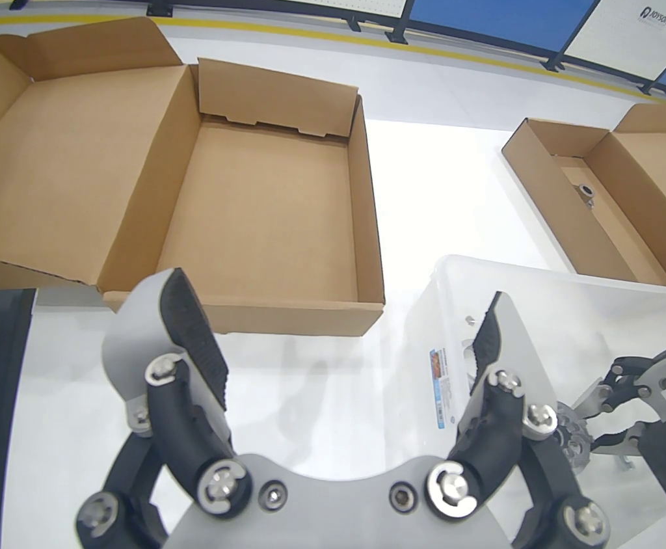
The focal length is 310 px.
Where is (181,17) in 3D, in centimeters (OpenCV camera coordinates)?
(-75.4, -127.6, 146.8)

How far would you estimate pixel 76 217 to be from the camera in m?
0.25

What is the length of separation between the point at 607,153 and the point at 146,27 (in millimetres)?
733

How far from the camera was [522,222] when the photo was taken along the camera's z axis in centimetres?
45.9

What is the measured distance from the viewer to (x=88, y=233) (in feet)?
0.80

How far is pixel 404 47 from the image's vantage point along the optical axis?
5.833 ft

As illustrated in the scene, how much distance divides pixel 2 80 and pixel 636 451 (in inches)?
30.94

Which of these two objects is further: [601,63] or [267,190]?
[601,63]

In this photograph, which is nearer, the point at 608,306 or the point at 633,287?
the point at 633,287

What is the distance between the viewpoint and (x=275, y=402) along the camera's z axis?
26.9 cm

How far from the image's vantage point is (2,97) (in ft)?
1.10

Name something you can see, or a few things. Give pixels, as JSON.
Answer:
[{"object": "clear plastic bin", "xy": [562, 280]}]

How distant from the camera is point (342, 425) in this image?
27.1cm

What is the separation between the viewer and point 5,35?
325mm

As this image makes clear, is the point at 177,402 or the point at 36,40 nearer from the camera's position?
the point at 177,402

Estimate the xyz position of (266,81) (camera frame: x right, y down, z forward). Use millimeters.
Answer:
(-84, -243, 387)

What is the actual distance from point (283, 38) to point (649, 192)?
5.496ft

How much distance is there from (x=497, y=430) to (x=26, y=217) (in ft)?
1.21
